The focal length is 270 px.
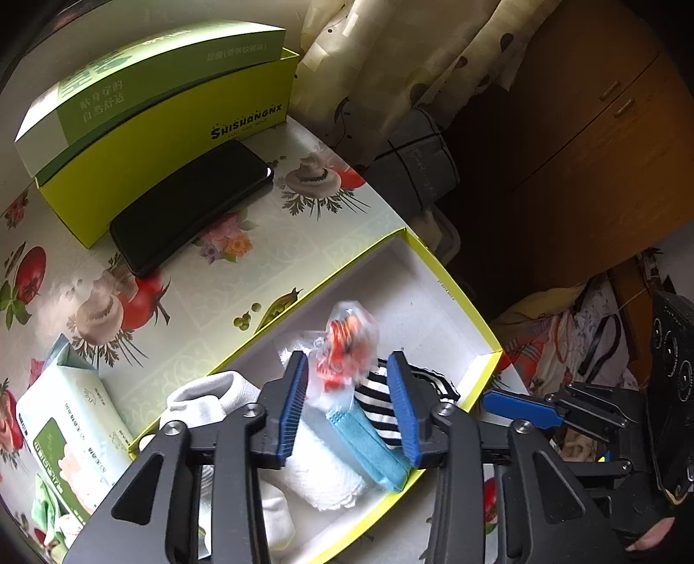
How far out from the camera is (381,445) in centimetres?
15.8

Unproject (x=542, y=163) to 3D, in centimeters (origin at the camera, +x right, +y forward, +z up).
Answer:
(58.3, 56.0, 37.6)

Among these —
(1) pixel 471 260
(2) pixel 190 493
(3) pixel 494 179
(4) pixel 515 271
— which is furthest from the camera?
(1) pixel 471 260

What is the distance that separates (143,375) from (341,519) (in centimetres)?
19.5

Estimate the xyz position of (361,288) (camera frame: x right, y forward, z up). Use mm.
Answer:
(14, 229, 2)

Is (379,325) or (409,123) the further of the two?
(409,123)

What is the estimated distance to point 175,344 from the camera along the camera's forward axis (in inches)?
6.79

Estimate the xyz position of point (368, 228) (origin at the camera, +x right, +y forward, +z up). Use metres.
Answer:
(0.023, 0.257, 0.062)

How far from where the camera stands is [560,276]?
2.339 feet

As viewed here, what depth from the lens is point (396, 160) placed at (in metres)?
0.515

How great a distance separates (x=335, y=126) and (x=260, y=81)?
0.154 meters

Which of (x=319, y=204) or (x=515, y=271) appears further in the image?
(x=515, y=271)

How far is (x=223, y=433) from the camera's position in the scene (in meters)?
0.065

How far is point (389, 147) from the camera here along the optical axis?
0.508 metres

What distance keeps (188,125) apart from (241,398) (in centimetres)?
22.9

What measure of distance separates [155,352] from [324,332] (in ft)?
0.454

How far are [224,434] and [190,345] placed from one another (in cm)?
13.9

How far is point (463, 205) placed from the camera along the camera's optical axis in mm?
848

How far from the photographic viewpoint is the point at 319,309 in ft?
0.692

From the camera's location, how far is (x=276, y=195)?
0.240 metres

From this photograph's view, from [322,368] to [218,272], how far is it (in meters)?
0.115

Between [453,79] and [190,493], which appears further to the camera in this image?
[453,79]

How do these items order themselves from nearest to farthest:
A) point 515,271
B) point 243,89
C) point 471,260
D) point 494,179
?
point 243,89 → point 494,179 → point 515,271 → point 471,260
